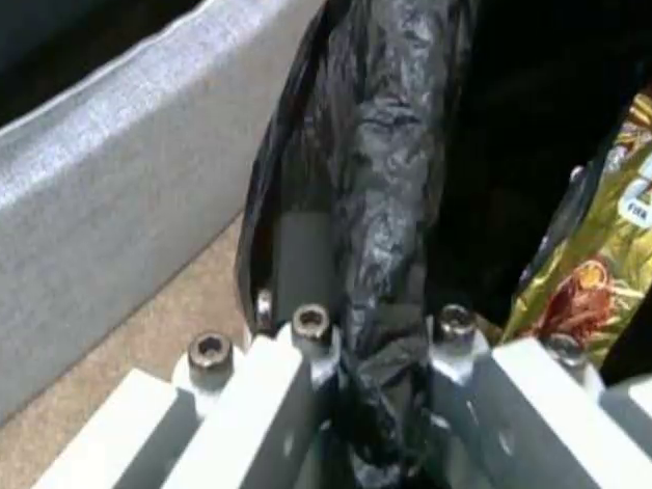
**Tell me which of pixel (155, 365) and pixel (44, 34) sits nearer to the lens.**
That would be pixel (44, 34).

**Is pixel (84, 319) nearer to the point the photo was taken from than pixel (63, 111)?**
No

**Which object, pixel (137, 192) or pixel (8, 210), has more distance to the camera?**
Pixel (137, 192) is farther.

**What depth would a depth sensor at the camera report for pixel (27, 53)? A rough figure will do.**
It's roughly 32 cm from the lens.

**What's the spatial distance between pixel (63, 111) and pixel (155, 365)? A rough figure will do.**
Best guess: 20 cm.

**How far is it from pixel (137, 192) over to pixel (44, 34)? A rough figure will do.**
The distance is about 12 cm.

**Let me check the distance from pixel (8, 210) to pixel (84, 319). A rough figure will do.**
The distance is about 13 cm.

